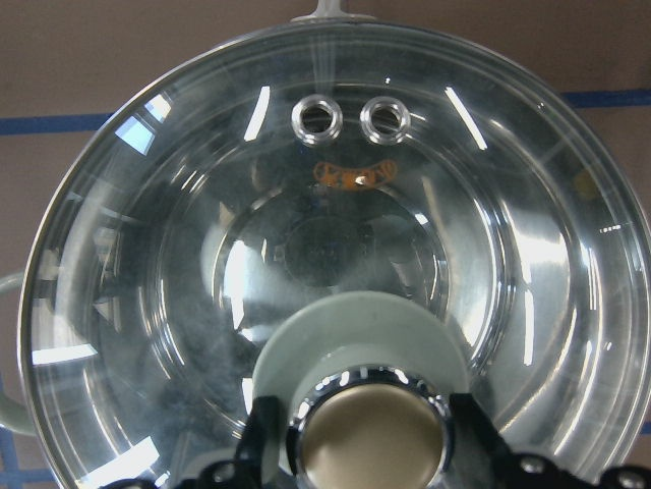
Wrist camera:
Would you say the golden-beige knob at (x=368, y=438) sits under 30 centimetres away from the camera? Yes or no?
yes

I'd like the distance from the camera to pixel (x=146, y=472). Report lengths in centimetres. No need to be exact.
20 centimetres

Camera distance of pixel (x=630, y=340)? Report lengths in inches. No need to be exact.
7 inches

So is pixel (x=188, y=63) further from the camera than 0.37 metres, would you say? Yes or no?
no

